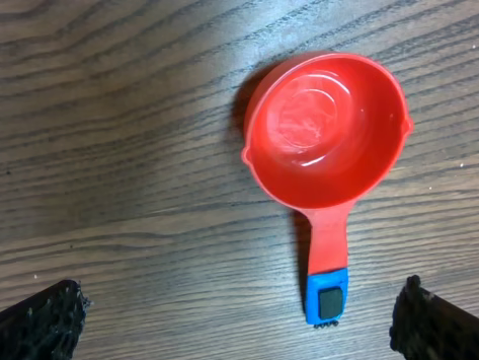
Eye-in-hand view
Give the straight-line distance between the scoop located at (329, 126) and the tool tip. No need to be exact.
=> My estimate: 4 in.
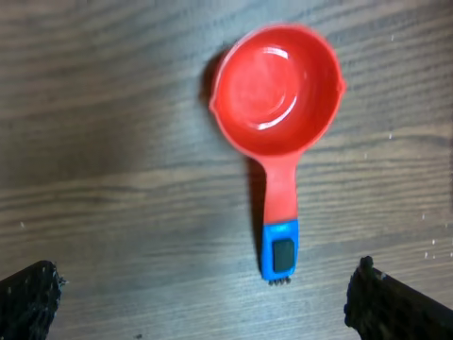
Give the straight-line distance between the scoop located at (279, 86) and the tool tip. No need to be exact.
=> My estimate: 5 in.
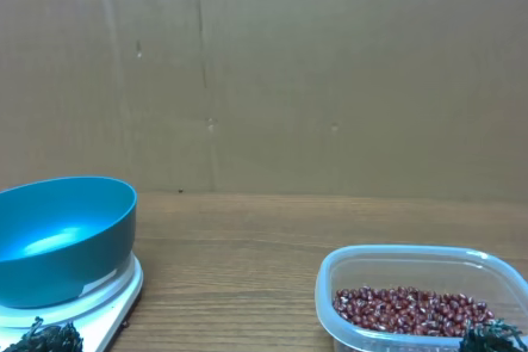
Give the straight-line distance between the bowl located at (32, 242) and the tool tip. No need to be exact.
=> My estimate: 16 in.
